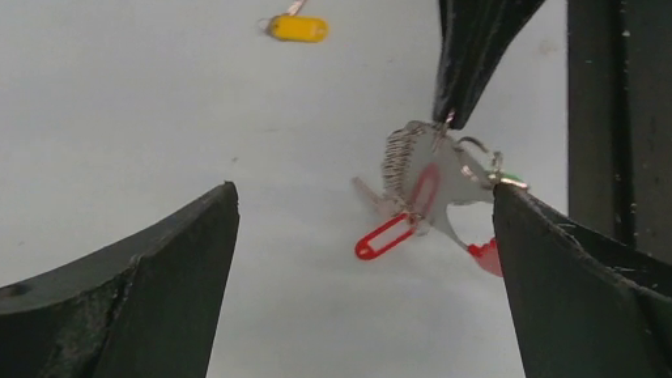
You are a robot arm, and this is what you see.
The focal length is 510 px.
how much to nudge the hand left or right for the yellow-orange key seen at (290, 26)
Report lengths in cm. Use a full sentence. The lateral move that lines the hand up with the yellow-orange key seen at (290, 26) is 6.3 centimetres to the left.
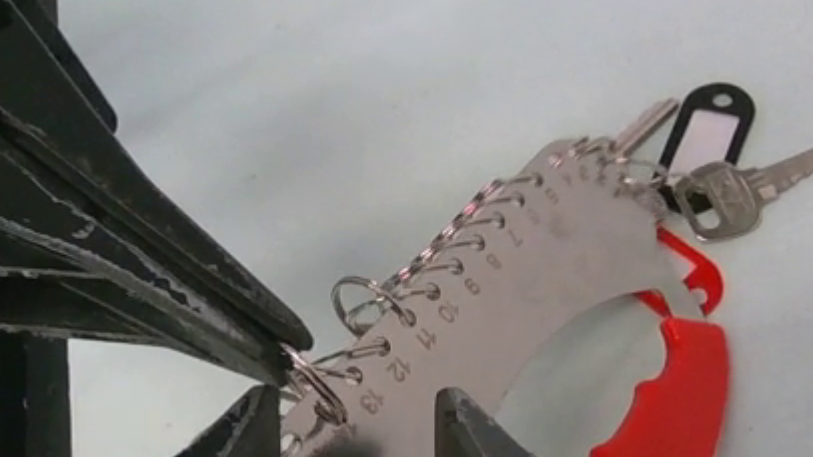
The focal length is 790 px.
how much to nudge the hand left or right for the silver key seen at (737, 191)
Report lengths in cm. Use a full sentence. The lateral move that lines the hand up with the silver key seen at (737, 191) is 11.5 centimetres to the right.
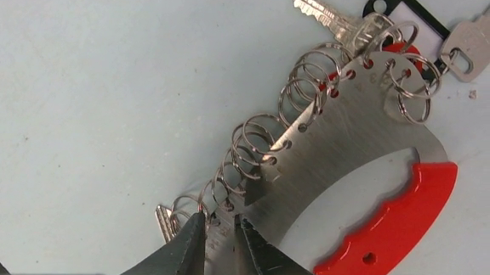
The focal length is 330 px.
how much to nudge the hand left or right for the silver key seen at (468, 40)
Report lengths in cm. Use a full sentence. The lateral move that lines the hand up with the silver key seen at (468, 40) is 11.2 centimetres to the right.
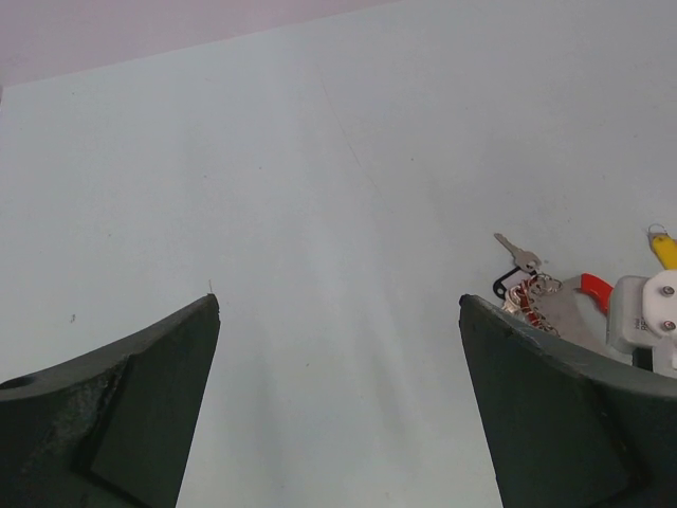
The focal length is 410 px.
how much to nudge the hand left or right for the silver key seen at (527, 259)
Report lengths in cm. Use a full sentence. The lateral move that lines the hand up with the silver key seen at (527, 259) is 18.9 centimetres to the right.
